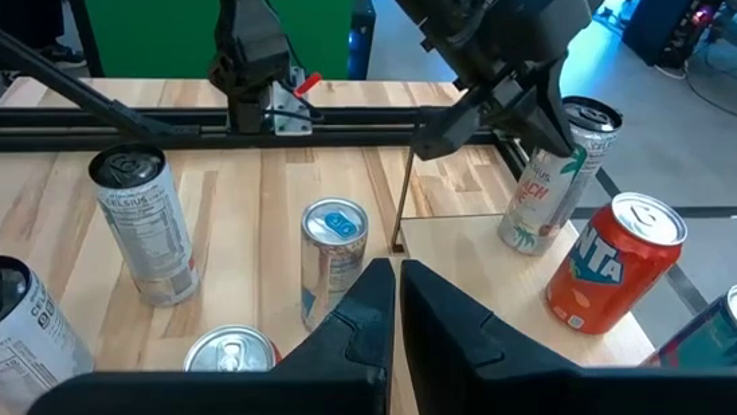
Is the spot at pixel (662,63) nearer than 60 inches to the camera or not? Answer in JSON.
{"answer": false}

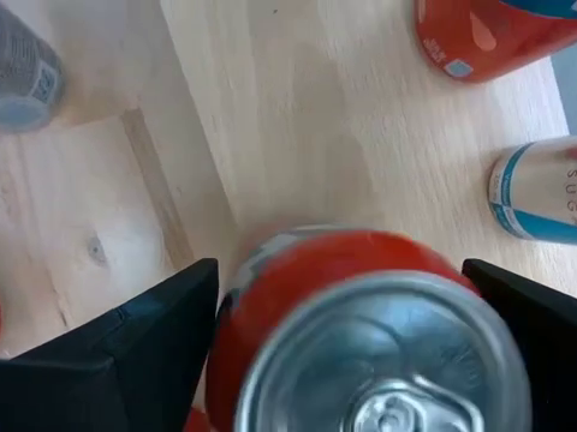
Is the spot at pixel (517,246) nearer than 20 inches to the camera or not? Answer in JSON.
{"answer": true}

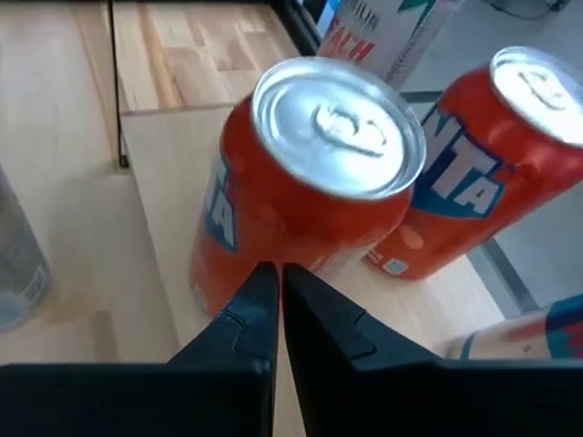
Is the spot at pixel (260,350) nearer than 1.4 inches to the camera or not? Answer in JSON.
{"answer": false}

